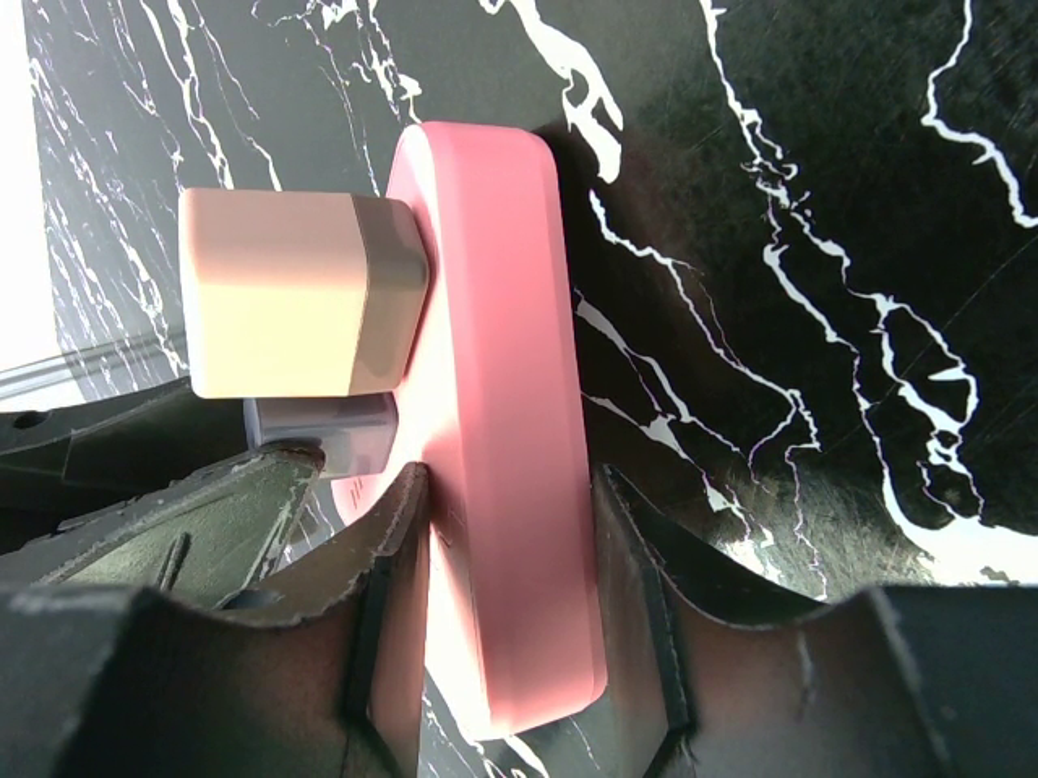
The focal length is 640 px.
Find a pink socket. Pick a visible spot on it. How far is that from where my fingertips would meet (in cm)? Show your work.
Where the fingertips would meet: at (517, 478), depth ≈ 14.9 cm
Pink socket: at (488, 396), depth ≈ 12.7 cm
Ahead = object depth − fingertip depth = 12.7 − 14.9 = -2.2 cm
Right of the fingertips ≈ -0.5 cm
Down from the fingertips ≈ -1.9 cm
Total distance = √(ahead² + right² + down²) = √((-2.2)² + (-0.5)² + (-1.9)²) = 2.9 cm
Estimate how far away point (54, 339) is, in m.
0.85
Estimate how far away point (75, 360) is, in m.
0.80
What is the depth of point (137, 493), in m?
0.18
